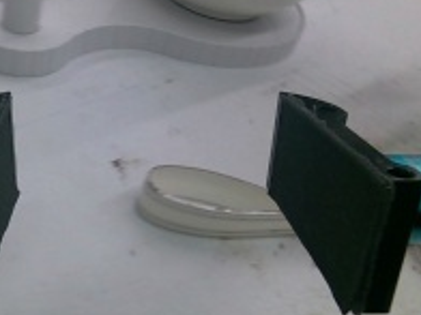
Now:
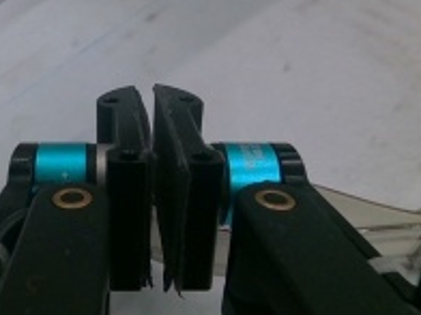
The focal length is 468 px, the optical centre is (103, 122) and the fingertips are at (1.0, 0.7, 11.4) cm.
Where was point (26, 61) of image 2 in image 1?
[91, 88]
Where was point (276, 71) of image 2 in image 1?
[243, 122]
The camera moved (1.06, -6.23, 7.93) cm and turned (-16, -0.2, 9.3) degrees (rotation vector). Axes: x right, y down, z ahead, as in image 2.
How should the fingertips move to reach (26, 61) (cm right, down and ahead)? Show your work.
Match in image 1: (91, 88)
Lens distortion: small
Without the rotation = (91, 88) rotated by (16, 0.2, -9.3) degrees = (75, -47)
Shift in y = -47 - 61 = -108 px
Pixels from centre = -47 - 122 = -169 px
Depth = (focal length * move down - pixels from centre * move ahead) / shift = (468 * (-6.23) - (-169) * 7.93) / (-108) = (-2915.64 - (-1340.17)) / (-108) = -1575.47 / (-108) = 14.6 cm
Right of the camera = (x - centre x) * depth / focal length = (26 - 103) * 14.6 / 468 = -2.4 cm
Down from the camera = (y - centre y) * depth / focal length = (61 - 122) * 14.6 / 468 = -1.9 cm
Offset = (right, down, depth) - fingertips = (-2.4, -1.9, 14.6) - (1.0, 0.7, 11.4) = (-3.4, -2.6, 3.2) cm
Would closing now pinch that exact spot? no
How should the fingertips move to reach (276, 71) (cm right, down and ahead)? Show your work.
Match in image 1: (243, 122)
Lens distortion: small
Without the rotation = (243, 122) rotated by (16, 0.2, -9.3) degrees = (239, -36)
Shift in y = -36 - 71 = -107 px
Pixels from centre = -36 - 122 = -158 px
Depth = (focal length * move down - pixels from centre * move ahead) / shift = (468 * (-6.23) - (-158) * 7.93) / (-107) = (-2915.64 - (-1252.94)) / (-107) = -1662.7 / (-107) = 15.5 cm
Right of the camera = (x - centre x) * depth / focal length = (276 - 103) * 15.5 / 468 = 5.7 cm
Down from the camera = (y - centre y) * depth / focal length = (71 - 122) * 15.5 / 468 = -1.7 cm
Offset = (right, down, depth) - fingertips = (5.7, -1.7, 15.5) - (1.0, 0.7, 11.4) = (4.7, -2.4, 4.1) cm
Would closing now pinch that exact spot? no
